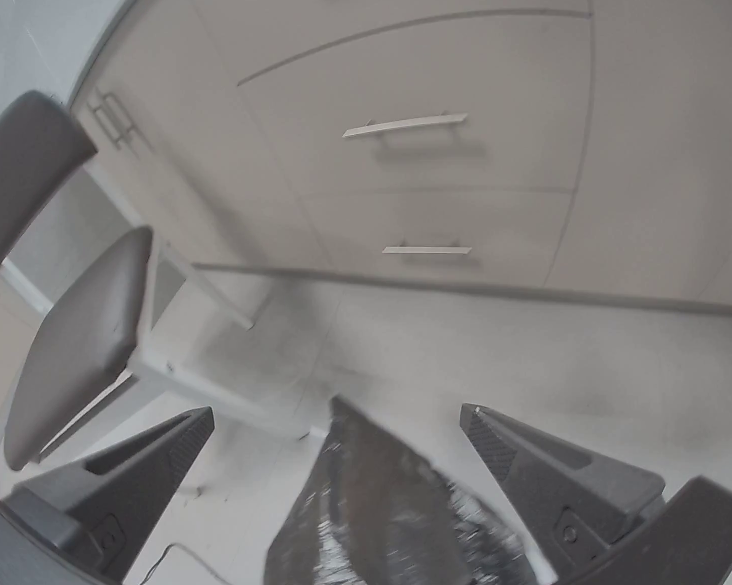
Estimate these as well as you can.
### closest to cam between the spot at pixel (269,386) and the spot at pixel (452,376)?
spot at pixel (452,376)

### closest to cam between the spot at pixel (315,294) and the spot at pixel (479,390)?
spot at pixel (479,390)

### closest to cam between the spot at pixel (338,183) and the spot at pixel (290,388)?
spot at pixel (338,183)

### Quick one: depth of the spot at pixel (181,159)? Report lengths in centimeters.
42

